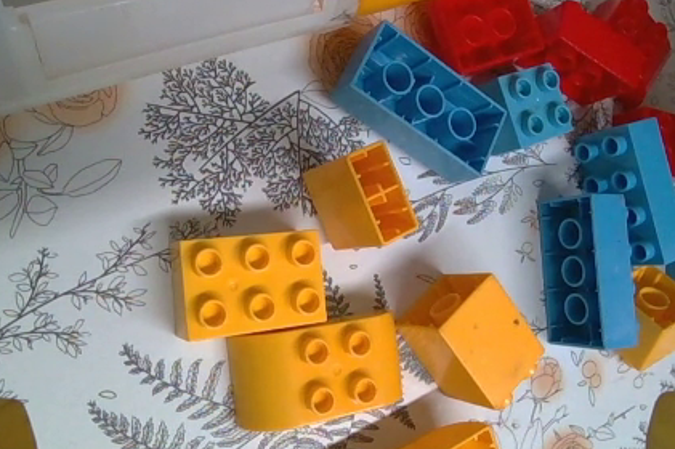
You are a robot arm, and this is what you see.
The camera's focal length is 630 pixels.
will need to grip the blue studded plastic brick at (401, 90), how wide is it
Round it.
4 centimeters wide.

the orange brick at (465, 329) how wide
Round it.
Looks like 4 centimeters.

What's the real length of the blue studded plastic brick at (401, 90), longest dimension? Round it.
My estimate is 7 centimeters.

Looking at this photo, what's the depth of the blue studded plastic brick at (401, 90)? Round it.
Maybe 24 centimeters.

